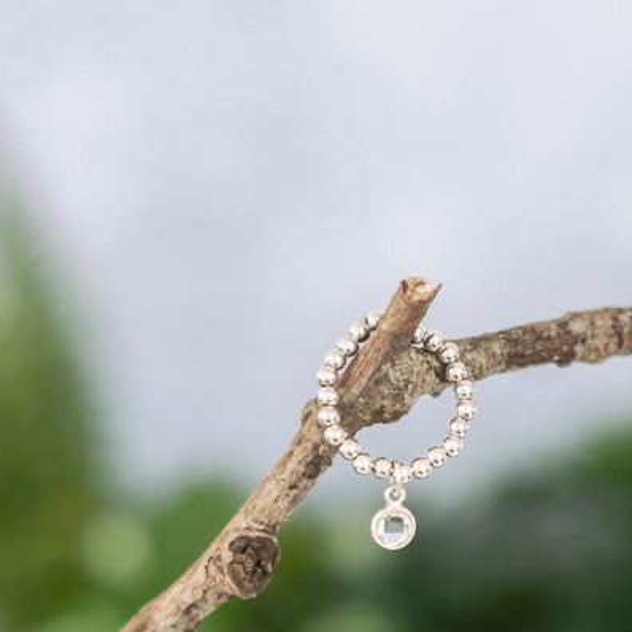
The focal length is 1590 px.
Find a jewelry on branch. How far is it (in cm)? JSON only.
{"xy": [381, 467], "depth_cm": 23.2}
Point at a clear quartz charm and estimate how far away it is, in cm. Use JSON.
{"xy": [394, 521], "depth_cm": 23.4}
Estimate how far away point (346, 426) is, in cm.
22.5
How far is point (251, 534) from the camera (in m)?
0.22
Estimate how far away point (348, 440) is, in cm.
22.4
